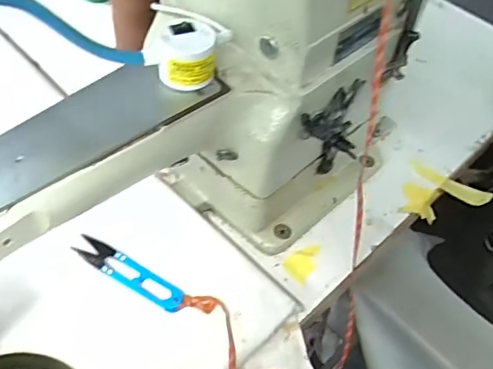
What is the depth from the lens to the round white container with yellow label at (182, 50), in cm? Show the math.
Edges: (186, 19), (186, 91)
True size across the view ≈ 4.6 cm
Size in the image = 91 − 19 = 72 px
Focal length ≈ 520 px
Depth = focal length × true size / size in the image = 520 × 4.6 / 72 = 33.2 cm
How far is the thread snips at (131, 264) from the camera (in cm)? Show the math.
Edges: (72, 247), (178, 310)
True size across the view ≈ 9.5 cm
Size in the image = √((178 − 72)² + (310 − 247)²) = 123 px
Depth = focal length × true size / size in the image = 520 × 9.5 / 123 = 40.2 cm
